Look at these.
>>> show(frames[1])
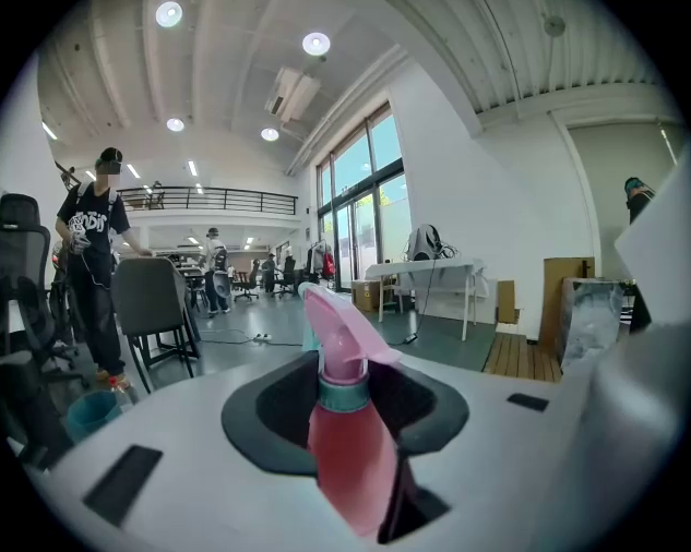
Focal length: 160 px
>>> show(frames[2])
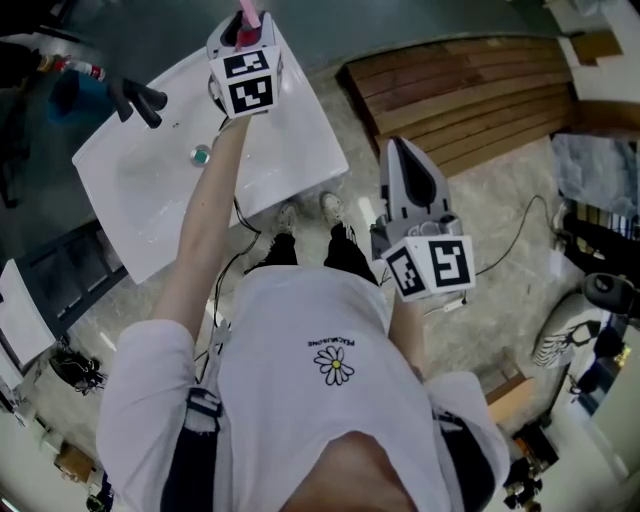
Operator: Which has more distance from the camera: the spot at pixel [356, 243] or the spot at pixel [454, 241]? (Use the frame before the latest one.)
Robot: the spot at pixel [356, 243]
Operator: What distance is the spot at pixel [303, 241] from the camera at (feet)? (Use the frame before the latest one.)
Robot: Somewhere near 18.5 feet.
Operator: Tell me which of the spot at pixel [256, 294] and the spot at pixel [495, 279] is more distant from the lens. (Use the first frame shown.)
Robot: The spot at pixel [256, 294], by depth.
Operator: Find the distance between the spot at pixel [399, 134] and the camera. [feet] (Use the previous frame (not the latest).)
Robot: I'd say 7.7 feet.
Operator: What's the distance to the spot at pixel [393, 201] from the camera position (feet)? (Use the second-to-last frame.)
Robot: Close to 10.1 feet.
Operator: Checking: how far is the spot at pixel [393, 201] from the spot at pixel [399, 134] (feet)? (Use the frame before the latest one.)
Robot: Somewhere around 4.2 feet.
